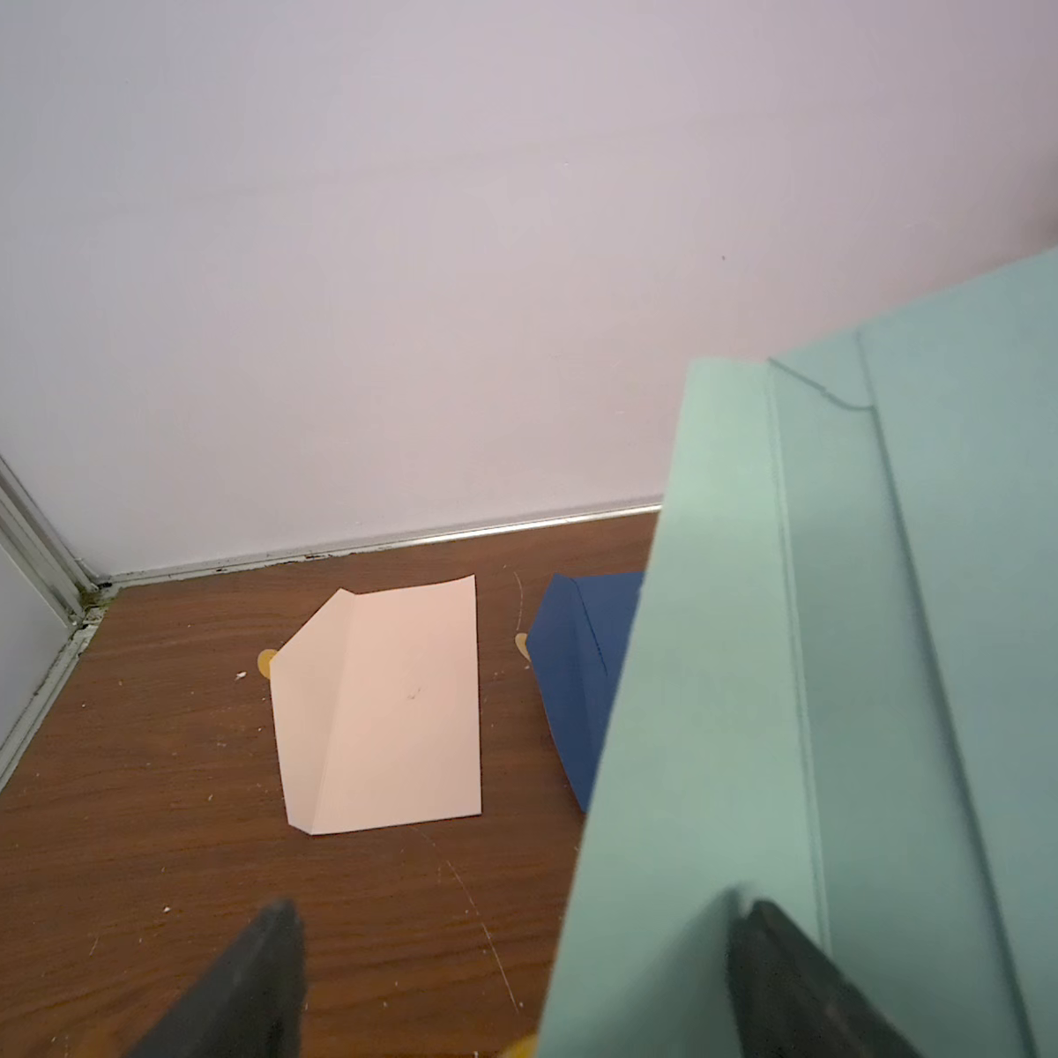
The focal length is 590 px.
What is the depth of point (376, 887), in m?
0.355
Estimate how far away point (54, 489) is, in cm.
58.0
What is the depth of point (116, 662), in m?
0.526
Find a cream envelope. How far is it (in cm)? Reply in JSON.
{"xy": [374, 674], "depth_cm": 47.7}
